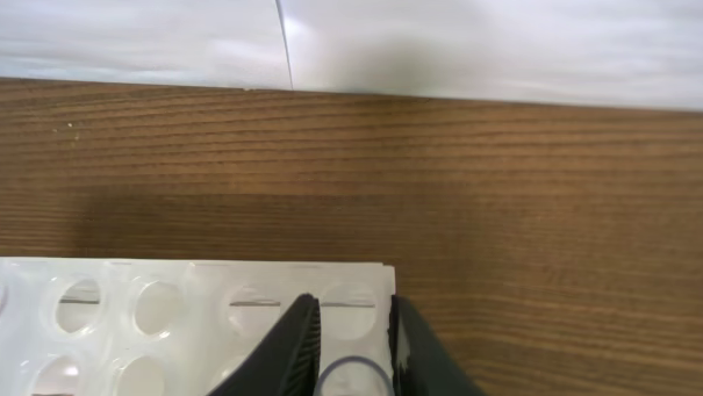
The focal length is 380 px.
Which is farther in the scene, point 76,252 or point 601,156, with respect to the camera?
point 601,156

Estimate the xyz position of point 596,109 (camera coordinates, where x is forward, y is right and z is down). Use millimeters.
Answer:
(266, 174, -63)

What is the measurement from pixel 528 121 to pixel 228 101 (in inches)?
8.22

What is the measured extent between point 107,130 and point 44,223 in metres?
0.07

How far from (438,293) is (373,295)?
100 mm

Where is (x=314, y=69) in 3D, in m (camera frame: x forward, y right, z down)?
(0.249, -0.024, -0.084)

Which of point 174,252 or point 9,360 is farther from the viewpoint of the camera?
point 174,252

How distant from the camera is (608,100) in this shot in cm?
26.0

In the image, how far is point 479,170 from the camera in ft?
0.81

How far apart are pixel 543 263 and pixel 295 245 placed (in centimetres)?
14.7

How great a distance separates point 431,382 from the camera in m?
0.06

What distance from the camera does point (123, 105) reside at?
10.42 inches

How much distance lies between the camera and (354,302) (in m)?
0.13

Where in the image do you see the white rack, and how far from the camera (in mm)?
[203, 319], 125 mm

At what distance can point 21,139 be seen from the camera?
0.25m

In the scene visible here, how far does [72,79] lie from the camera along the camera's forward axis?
27.2 centimetres

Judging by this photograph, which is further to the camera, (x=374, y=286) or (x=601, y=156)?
(x=601, y=156)

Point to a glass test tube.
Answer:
(349, 378)

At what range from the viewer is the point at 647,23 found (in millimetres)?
202
